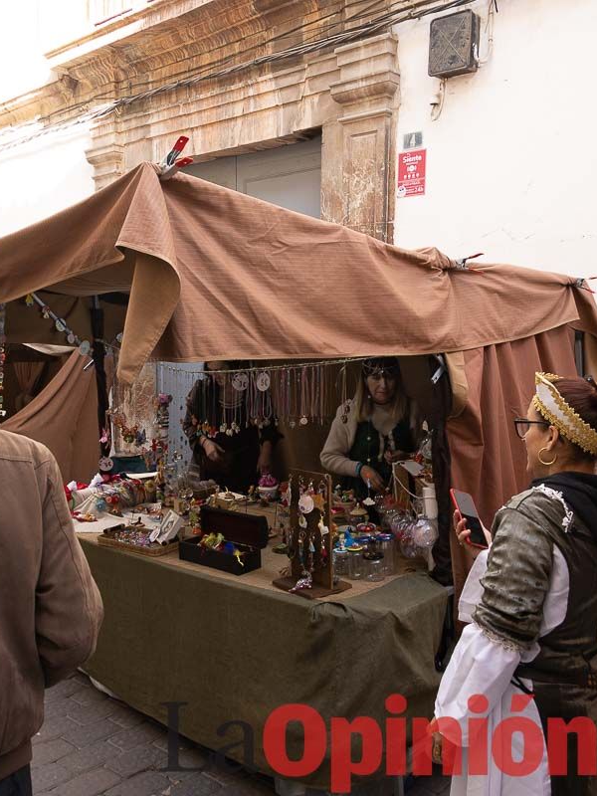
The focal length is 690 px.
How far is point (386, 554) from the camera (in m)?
3.186
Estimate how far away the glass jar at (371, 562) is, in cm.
308.2
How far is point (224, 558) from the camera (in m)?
3.100
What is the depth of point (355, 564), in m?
3.066
